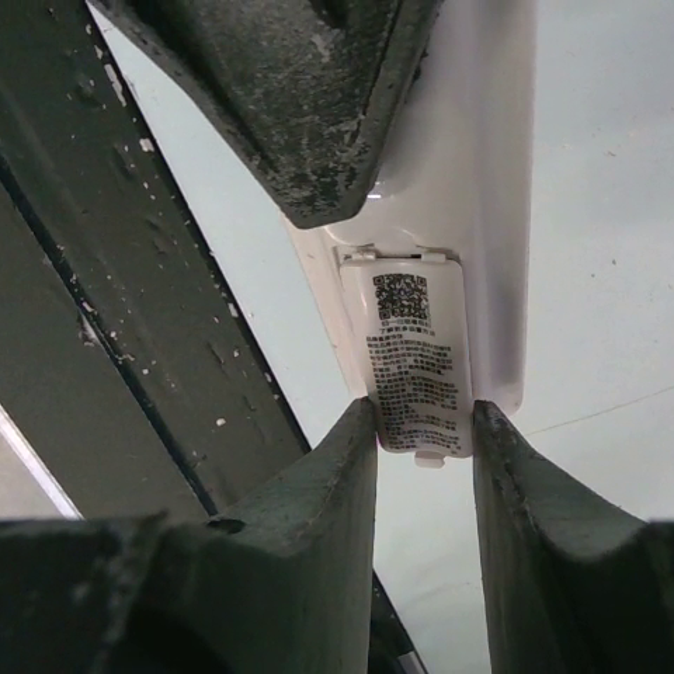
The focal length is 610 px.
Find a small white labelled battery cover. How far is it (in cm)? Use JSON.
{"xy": [405, 291], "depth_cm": 11.7}
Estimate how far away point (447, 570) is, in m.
0.342
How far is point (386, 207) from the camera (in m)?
0.105
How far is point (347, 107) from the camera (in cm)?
8.1
